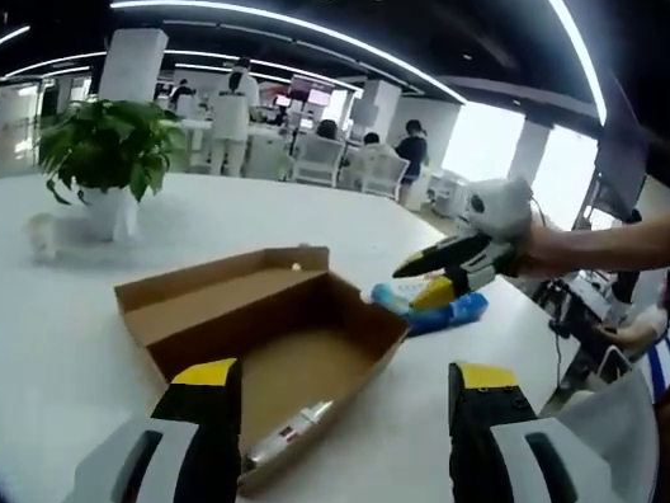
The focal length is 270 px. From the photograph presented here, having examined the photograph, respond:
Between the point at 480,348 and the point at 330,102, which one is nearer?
the point at 480,348

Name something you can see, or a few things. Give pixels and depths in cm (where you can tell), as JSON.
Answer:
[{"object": "white table", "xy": [36, 338]}, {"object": "open cardboard shoe box", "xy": [264, 338], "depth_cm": 35.3}]

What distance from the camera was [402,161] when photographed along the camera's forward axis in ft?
9.819

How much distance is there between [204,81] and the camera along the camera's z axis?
5.065 metres

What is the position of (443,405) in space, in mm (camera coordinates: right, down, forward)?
(160, 228, 327)

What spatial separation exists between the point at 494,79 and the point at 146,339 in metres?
5.422

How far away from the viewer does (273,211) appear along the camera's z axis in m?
0.814

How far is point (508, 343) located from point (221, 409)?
0.630 m

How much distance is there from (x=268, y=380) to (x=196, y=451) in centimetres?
28.3

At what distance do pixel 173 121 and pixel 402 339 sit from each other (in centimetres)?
63.2

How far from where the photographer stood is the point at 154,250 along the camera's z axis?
0.464m

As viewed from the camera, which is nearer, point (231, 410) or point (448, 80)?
point (231, 410)

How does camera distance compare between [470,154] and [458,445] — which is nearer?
[458,445]

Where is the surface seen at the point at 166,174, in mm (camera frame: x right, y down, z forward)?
(-673, -306, 892)

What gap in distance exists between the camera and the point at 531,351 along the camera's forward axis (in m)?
0.484

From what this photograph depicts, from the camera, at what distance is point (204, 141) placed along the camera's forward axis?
2.933 metres

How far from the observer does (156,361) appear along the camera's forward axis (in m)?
0.209

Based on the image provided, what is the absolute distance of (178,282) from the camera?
35.9 cm
